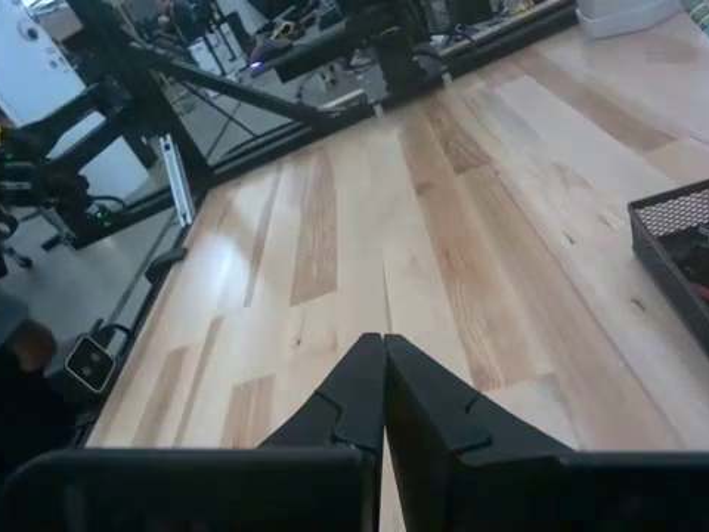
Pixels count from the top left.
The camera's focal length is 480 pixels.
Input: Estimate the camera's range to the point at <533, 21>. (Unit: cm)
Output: 70.4 cm
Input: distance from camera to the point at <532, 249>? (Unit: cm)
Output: 35.1 cm
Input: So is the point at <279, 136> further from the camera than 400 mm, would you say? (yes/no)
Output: yes
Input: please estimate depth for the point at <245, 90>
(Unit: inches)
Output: 28.1 in
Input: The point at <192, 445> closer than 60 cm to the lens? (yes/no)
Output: yes
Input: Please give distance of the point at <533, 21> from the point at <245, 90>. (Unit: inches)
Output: 17.2 in
